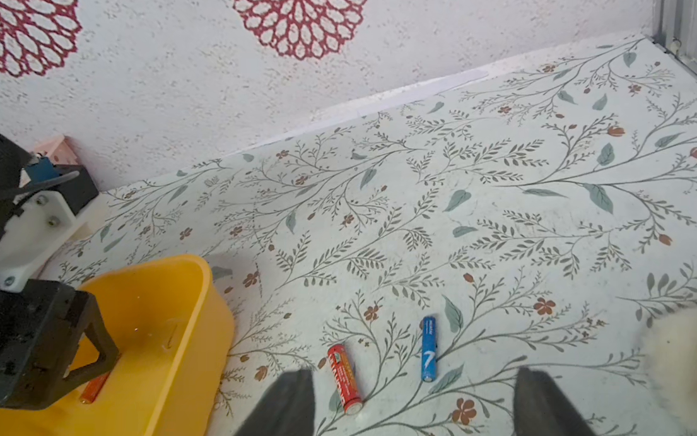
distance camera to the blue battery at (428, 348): 31.6 cm
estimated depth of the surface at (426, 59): 56.3 cm
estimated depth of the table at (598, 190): 35.0 cm
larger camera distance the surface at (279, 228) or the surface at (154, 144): the surface at (154, 144)
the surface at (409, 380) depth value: 31.7 cm
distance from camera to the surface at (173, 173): 66.5 cm
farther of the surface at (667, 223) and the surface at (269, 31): the surface at (269, 31)
